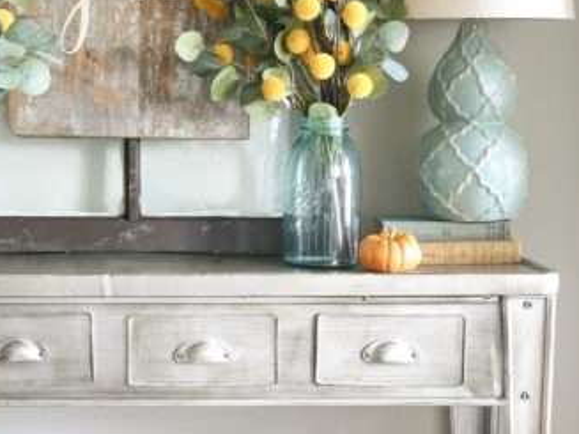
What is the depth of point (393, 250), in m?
2.393
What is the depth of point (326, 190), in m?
2.492
